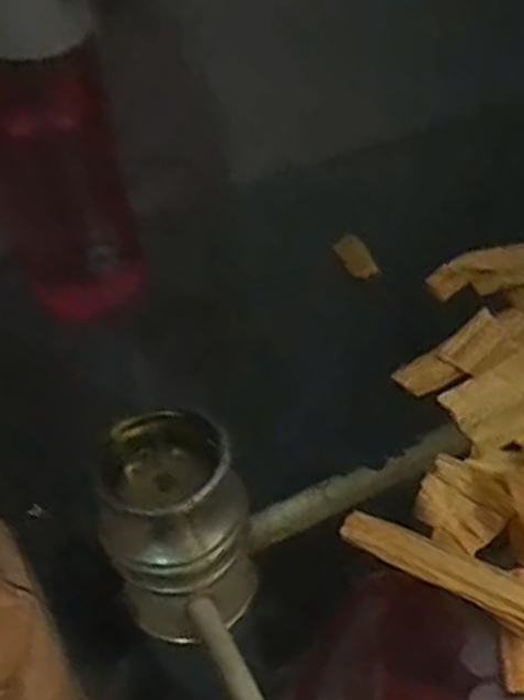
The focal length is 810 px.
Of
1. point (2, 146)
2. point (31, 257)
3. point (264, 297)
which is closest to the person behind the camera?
point (2, 146)

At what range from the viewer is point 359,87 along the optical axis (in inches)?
23.74

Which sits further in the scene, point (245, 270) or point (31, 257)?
point (245, 270)

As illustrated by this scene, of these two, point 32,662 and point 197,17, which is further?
point 197,17

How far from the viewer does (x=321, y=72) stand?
0.59 metres

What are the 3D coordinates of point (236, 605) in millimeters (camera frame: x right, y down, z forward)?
(-16, 156, 483)

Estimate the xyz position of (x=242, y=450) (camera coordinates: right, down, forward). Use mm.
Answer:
(-15, 82, 659)

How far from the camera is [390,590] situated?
57.3cm

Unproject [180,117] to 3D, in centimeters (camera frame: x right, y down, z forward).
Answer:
(-4.9, -14.0, 52.7)

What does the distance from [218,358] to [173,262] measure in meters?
0.09

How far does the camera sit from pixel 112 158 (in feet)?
1.60

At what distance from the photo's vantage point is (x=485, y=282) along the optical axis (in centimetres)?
47.2

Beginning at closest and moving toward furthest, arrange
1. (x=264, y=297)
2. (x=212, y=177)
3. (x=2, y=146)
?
(x=2, y=146) < (x=212, y=177) < (x=264, y=297)

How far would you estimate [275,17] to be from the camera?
54.9 cm

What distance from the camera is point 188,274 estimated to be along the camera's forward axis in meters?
0.57

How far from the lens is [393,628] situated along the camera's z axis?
0.56 meters

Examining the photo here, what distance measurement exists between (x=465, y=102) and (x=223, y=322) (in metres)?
0.24

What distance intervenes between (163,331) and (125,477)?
0.16 m

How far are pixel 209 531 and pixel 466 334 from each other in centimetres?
17.4

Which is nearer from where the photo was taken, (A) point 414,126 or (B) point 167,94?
(B) point 167,94

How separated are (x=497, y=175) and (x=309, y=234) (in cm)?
15.8

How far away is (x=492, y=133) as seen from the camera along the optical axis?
63.4 cm

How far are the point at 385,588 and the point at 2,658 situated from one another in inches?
11.19
